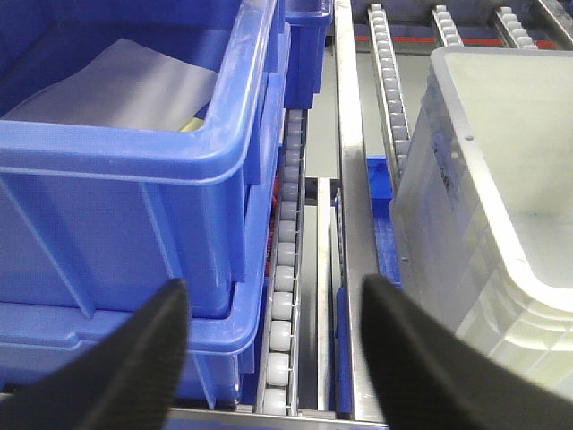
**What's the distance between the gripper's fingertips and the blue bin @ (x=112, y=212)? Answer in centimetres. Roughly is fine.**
12

